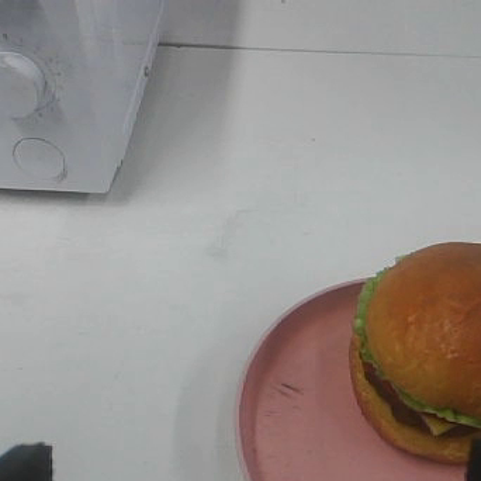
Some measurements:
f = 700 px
<question>After rotating the image 360 degrees, does the burger appear to the left of the round button at pixel (38, 158)?
a) yes b) no</question>
<answer>b) no</answer>
<question>Suppose the burger stays put and the round button at pixel (38, 158) gets nudged toward it. Seen from the camera, does the round button at pixel (38, 158) slide right or left?
a) left b) right</question>
<answer>b) right</answer>
<question>To stretch a string straight from the camera to one object, which needs the longer string, the round button at pixel (38, 158) or the burger?
a) the round button b) the burger</question>
<answer>a) the round button</answer>
<question>Would the round button at pixel (38, 158) lead if the burger and the round button at pixel (38, 158) got reeled in toward the camera together?
a) yes b) no</question>
<answer>b) no</answer>
